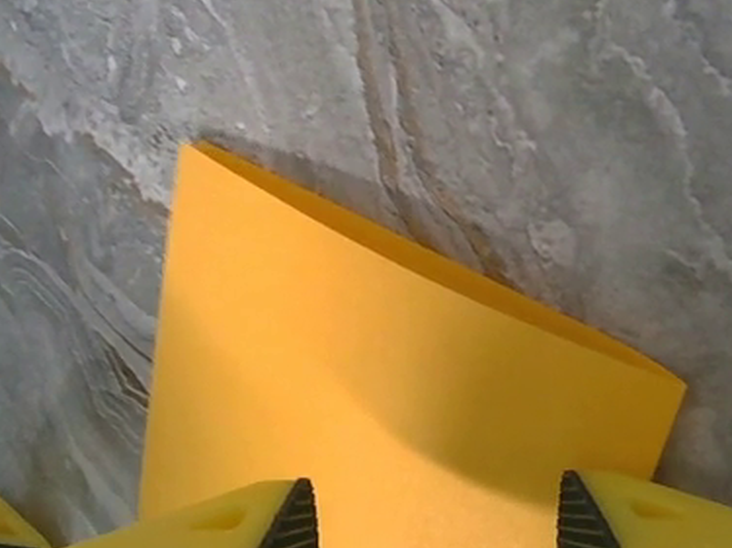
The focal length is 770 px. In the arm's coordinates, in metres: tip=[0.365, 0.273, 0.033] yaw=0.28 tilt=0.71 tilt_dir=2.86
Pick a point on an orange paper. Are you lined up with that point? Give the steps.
Orange paper: at (330, 353)
Going straight down, the gripper lands at: (495, 473)
Offset right in the picture ~ -0.029 m
Offset up in the picture ~ 0.014 m
Picture right, in the arm's axes = (cos(yaw), sin(yaw)) = (cos(0.28), sin(0.28)) = (0.961, 0.276)
Picture up, in the arm's axes = (-sin(yaw), cos(yaw)) = (-0.276, 0.961)
Move = offset right * picture right + offset up * picture up = -0.029 * (0.961, 0.276) + 0.014 * (-0.276, 0.961) = (-0.032, 0.005) m
New position = tip + move = (0.365, 0.273) + (-0.032, 0.005) = (0.333, 0.278) m
Distance to move = sqrt((-0.032)**2 + 0.005**2) = 0.032 m
Lined up (within 0.02 m)? 0.032 >= 0.02, so no
